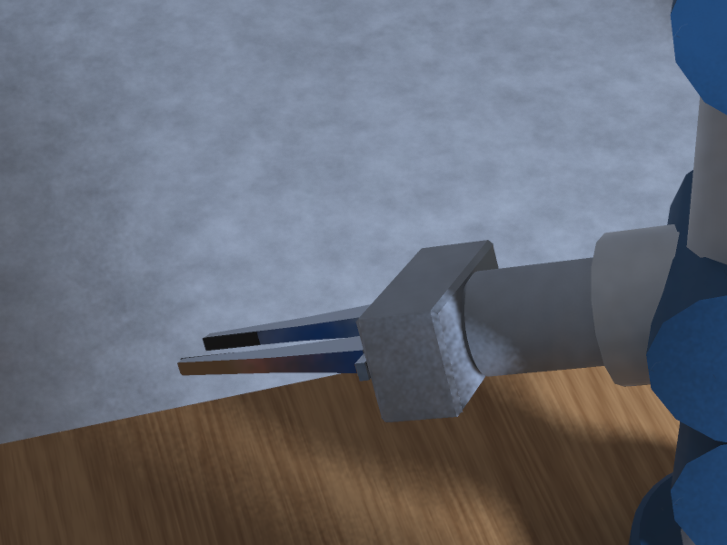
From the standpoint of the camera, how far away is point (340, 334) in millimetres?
883

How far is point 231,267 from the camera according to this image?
7.943 ft

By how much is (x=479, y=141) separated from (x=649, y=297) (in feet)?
6.161

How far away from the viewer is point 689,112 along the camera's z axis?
8.806ft

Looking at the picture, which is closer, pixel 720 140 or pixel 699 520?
pixel 720 140

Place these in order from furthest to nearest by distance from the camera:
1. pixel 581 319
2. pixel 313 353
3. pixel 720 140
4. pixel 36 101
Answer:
pixel 36 101
pixel 313 353
pixel 581 319
pixel 720 140

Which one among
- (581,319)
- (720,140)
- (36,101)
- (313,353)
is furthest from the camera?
(36,101)

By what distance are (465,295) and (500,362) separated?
3.6 cm

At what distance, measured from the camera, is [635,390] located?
3.374 feet

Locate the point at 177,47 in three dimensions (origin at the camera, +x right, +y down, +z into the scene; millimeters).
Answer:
(-304, -368, 2810)

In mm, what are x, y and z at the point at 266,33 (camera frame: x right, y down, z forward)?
(-160, -396, 2841)

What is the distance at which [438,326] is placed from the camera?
79.2cm

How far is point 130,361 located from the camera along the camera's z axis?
2.286 meters

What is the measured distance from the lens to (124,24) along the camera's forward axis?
2.858 m

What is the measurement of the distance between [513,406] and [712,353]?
0.940 ft

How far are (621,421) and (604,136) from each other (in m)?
1.670

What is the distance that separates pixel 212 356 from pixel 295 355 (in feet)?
0.182

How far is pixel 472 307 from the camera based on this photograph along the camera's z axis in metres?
0.812

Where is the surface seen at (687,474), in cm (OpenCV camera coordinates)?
(15.1, 9.4, 80.1)

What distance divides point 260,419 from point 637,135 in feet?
5.658

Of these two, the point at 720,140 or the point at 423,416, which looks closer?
the point at 720,140

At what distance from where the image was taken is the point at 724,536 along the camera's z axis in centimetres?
82.3

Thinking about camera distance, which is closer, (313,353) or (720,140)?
(720,140)
